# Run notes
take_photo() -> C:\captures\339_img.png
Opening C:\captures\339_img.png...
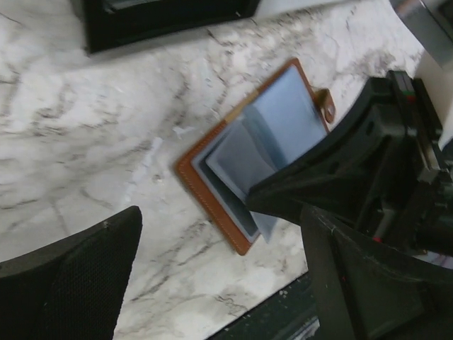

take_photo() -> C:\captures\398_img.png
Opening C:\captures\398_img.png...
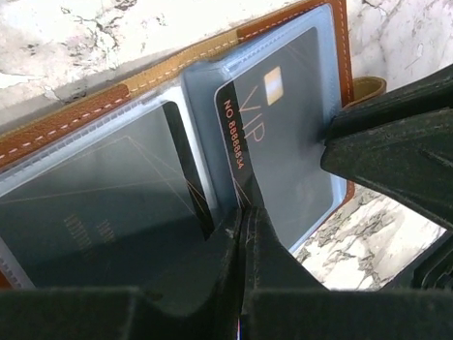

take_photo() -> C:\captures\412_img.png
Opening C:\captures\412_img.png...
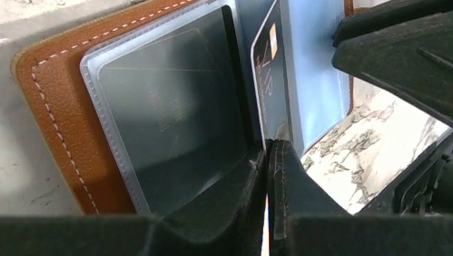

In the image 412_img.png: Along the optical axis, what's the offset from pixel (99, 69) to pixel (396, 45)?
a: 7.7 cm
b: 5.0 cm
b
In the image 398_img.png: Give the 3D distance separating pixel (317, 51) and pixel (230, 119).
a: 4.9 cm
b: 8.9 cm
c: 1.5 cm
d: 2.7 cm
a
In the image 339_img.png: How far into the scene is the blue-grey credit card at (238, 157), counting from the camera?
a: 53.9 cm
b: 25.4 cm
b
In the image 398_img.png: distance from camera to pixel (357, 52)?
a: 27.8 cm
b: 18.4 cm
b
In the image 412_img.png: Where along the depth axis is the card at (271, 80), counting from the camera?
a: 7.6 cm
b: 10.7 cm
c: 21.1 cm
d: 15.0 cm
d
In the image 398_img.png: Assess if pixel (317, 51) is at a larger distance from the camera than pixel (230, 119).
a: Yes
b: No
a
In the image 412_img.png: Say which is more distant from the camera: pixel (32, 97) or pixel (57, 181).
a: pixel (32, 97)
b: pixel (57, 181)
b
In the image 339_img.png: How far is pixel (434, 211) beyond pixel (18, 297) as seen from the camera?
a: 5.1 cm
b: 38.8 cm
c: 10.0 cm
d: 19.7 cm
c
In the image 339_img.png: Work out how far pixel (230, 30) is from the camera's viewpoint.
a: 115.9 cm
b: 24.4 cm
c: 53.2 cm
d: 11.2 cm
b
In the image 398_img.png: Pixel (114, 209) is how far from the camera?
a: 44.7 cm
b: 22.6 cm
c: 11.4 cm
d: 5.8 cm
c
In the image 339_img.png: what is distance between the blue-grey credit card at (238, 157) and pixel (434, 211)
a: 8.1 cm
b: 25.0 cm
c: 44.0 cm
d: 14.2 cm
d
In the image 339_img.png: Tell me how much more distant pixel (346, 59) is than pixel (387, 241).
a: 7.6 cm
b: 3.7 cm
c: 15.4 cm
c
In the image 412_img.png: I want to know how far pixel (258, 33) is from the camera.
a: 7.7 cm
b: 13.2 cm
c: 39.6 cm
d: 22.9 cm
b
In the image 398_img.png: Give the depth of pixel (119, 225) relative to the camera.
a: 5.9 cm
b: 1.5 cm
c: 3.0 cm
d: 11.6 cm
d
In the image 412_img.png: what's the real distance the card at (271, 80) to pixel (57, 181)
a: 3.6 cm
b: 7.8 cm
b
